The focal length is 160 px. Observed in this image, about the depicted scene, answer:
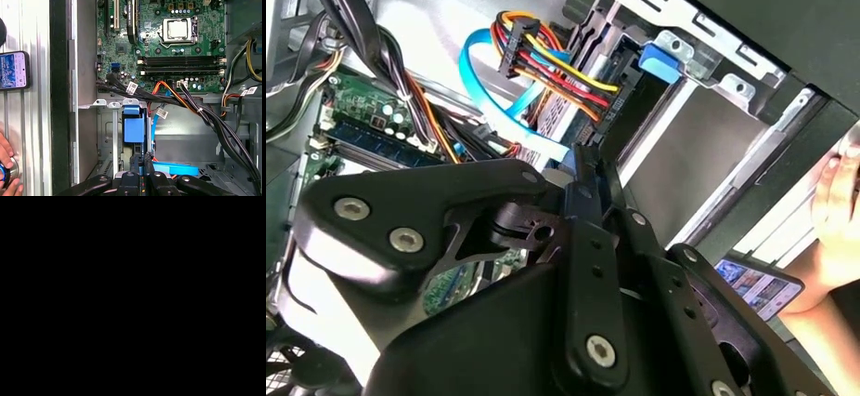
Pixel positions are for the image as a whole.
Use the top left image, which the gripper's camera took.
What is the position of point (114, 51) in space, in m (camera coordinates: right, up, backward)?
(-0.033, 0.094, -0.316)

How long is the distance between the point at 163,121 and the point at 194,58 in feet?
0.445

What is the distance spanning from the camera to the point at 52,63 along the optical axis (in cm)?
16.2

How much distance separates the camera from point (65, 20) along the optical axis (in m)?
0.162

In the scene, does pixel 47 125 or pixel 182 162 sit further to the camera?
pixel 47 125

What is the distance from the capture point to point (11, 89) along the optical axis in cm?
34.1

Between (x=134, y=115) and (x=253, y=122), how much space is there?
175 millimetres

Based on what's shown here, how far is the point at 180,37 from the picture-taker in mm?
303

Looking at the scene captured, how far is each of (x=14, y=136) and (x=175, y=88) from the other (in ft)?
1.180

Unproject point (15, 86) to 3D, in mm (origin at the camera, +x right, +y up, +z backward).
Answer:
(-245, 28, -339)

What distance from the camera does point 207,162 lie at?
0.323 m

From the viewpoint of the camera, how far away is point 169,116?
0.328 m

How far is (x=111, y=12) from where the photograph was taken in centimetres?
31.3

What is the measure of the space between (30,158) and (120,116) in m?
0.291

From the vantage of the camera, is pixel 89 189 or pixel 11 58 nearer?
pixel 89 189

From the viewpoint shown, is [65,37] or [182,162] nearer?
[65,37]

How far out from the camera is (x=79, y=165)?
171mm
